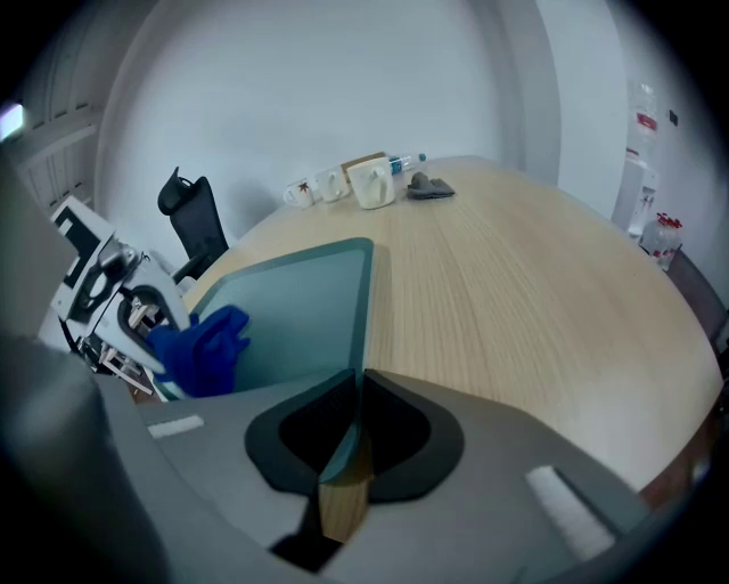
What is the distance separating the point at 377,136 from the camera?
0.600 meters

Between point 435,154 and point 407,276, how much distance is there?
2.569 ft

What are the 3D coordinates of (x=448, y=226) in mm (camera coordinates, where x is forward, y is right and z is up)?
(203, 109, 79)

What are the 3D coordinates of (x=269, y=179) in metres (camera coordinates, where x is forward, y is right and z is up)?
(0.765, -0.511, 0.580)

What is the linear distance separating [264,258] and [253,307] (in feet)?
0.500

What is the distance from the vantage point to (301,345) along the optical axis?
0.449ft

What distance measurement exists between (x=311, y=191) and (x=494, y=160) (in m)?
0.818

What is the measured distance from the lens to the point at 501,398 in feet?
0.223

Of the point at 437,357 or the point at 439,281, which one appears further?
the point at 439,281

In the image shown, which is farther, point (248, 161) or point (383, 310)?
point (248, 161)

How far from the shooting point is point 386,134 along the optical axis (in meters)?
0.588

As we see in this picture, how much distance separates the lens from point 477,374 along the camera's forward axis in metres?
0.082

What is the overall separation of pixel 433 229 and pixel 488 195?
0.157 m

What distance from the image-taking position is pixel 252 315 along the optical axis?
0.612 ft

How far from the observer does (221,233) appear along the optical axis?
652mm

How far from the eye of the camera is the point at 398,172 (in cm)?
54.7

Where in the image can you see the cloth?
[205, 349]

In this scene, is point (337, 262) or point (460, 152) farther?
point (460, 152)
